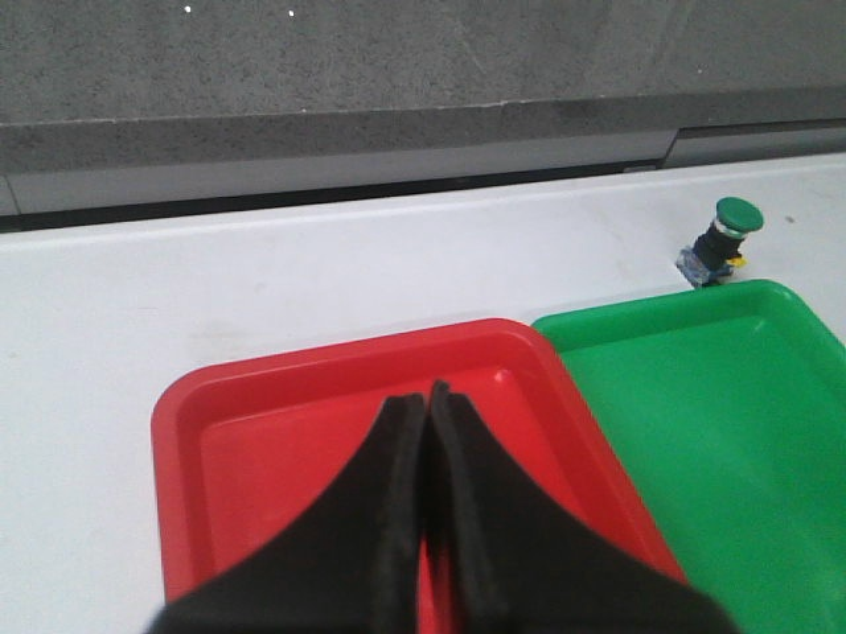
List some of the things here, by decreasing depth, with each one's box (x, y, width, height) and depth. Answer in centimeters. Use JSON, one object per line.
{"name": "green plastic tray", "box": [534, 281, 312, 353], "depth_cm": 48.1}
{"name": "red plastic tray", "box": [152, 320, 531, 280], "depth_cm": 40.1}

